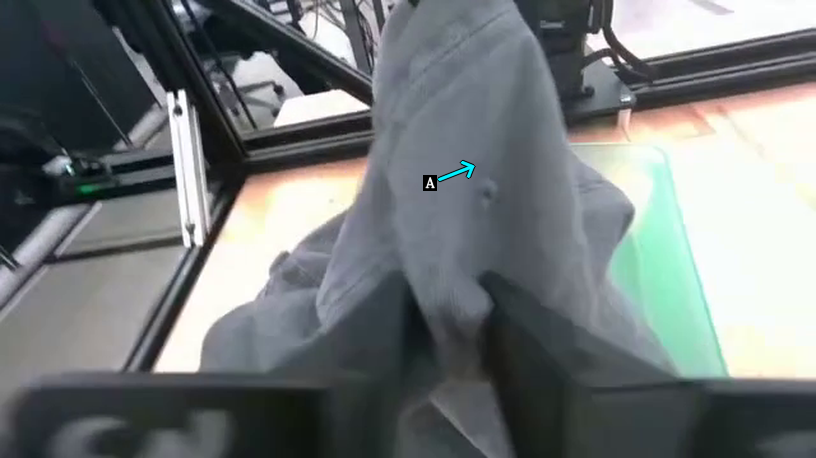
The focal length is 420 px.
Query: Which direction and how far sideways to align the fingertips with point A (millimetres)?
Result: 5 mm to the right
